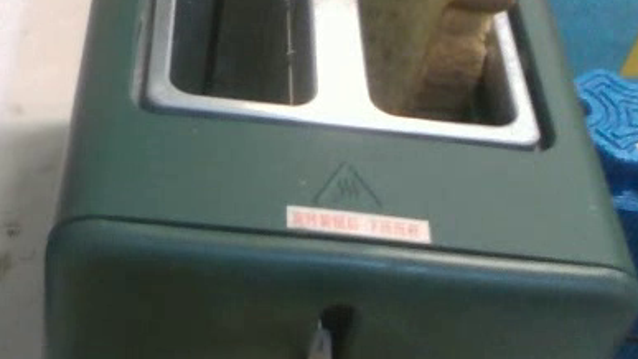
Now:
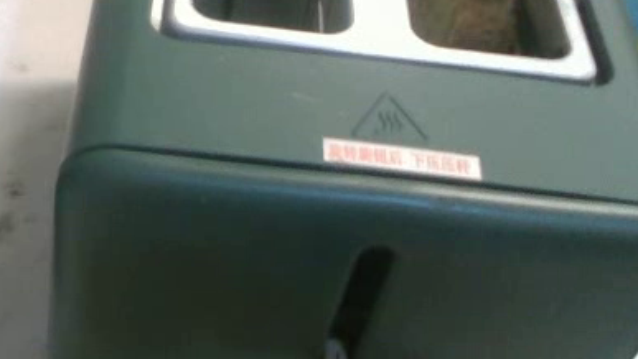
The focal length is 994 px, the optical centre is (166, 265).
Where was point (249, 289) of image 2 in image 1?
[224, 340]
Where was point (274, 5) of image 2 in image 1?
[253, 57]
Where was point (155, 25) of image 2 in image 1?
[135, 101]
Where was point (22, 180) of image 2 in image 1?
[18, 220]
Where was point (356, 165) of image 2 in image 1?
[317, 231]
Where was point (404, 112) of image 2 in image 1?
[361, 180]
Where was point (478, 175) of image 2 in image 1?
[428, 238]
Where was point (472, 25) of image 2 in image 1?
[430, 88]
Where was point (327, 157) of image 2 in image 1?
[290, 224]
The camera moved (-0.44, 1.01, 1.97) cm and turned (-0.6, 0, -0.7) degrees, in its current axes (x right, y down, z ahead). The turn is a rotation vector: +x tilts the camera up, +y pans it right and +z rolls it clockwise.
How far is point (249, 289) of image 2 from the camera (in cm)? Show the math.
Same point in image 1: (224, 340)
Lens distortion: small
Without the rotation = (224, 340) rotated by (0.6, 0, 0.7) degrees = (223, 330)
Shift in y = 330 - 289 = 41 px
Pixels from centre = 330 - 265 = 65 px
Depth = (focal length × move down - pixels from centre × move ahead) / shift = (994 × 1.01 - 65 × 1.97) / 41 = (1003.94 - 128.05) / 41 = 875.89 / 41 = 21.4 cm
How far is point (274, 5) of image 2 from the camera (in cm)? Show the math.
Same point in image 1: (253, 57)
Lens distortion: small
Without the rotation = (253, 57) rotated by (0.6, 0, 0.7) degrees = (256, 47)
Shift in y = 47 - 5 = 42 px
Pixels from centre = 47 - 265 = -218 px
Depth = (focal length × move down - pixels from centre × move ahead) / shift = (994 × 1.01 - (-218) × 1.97) / 42 = (1003.94 - (-429.46)) / 42 = 1433.4 / 42 = 34.1 cm
